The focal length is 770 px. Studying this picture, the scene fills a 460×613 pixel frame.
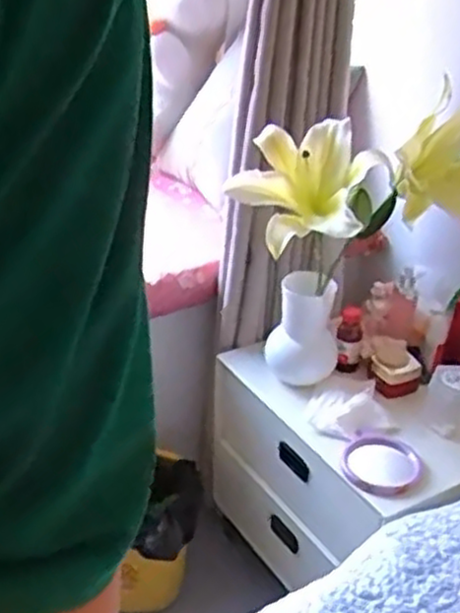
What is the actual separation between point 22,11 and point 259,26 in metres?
0.943

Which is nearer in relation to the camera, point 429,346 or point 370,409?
point 370,409

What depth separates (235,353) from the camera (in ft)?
4.116

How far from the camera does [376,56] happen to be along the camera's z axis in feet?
4.476

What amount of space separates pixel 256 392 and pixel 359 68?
61.7 centimetres

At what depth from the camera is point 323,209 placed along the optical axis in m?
0.925

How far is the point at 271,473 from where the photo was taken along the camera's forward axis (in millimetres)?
1212

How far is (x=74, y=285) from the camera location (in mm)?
230

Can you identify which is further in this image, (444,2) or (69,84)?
(444,2)

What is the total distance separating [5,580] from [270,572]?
1094 mm

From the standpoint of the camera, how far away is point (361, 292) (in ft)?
4.772

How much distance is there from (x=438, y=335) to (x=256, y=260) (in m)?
0.317

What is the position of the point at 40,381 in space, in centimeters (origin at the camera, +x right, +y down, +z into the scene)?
(-5.9, 2.4, 23.9)

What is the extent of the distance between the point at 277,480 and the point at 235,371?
18.8cm

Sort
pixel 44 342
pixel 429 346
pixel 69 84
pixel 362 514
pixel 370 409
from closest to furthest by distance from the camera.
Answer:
pixel 69 84, pixel 44 342, pixel 362 514, pixel 370 409, pixel 429 346

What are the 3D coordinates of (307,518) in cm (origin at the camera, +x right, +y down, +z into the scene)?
(12.0, 32.6, 114.8)

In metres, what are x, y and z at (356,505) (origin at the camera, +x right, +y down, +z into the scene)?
(0.173, 0.272, 1.023)

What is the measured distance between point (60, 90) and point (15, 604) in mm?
189

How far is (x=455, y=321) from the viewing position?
1181 millimetres

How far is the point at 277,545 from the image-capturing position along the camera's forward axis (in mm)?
1246

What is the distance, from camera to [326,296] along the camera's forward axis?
3.686 ft

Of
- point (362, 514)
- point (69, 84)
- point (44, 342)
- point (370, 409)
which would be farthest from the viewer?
point (370, 409)

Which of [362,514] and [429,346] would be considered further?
[429,346]
